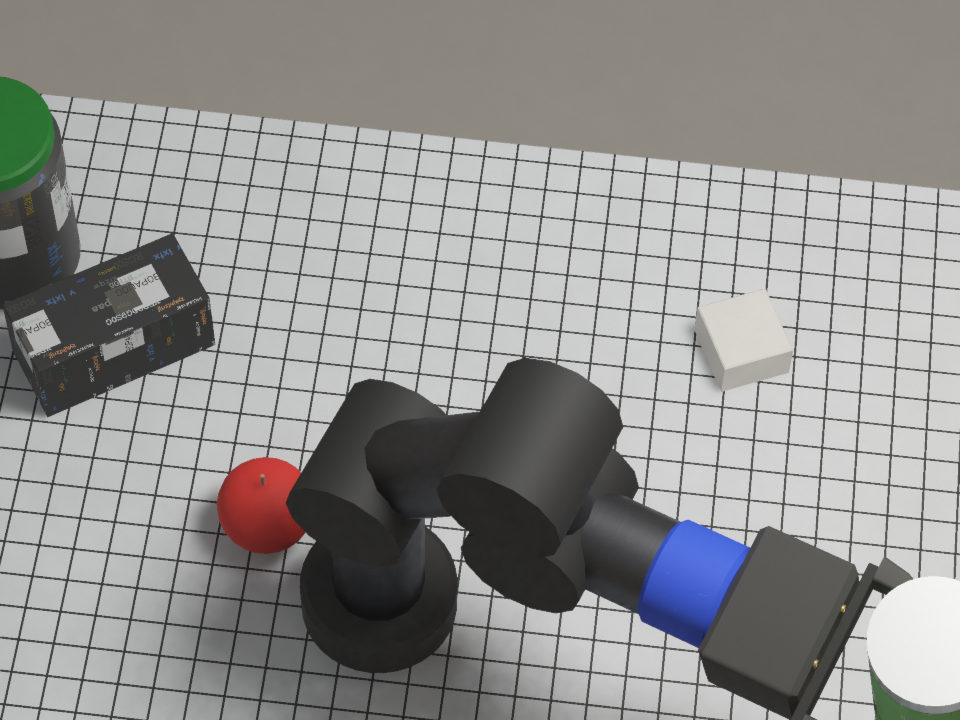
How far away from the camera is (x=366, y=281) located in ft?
6.558

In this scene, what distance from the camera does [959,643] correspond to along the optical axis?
153.4 centimetres

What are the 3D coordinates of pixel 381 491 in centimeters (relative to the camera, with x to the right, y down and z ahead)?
(-5.5, 7.3, 168.7)

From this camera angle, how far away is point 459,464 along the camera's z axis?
1600 mm

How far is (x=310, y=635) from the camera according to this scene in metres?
1.859

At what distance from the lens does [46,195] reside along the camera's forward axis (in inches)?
74.61

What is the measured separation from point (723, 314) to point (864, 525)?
0.164 m

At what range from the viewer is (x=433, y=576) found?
184.8 cm

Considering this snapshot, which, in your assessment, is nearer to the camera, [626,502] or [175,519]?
[626,502]

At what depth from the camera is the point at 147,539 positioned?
1.898m

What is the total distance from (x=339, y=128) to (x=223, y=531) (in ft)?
1.038

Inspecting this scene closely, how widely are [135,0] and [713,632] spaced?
1.687m

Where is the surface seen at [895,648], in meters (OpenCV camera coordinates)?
(0.211, 0.146, 1.538)

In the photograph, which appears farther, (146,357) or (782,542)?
(146,357)

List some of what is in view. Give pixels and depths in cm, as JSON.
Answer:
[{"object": "block", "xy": [743, 339], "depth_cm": 194.5}]

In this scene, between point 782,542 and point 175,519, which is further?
point 175,519

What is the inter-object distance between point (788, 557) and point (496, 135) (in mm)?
1484

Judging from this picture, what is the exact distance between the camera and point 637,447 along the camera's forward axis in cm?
193.7
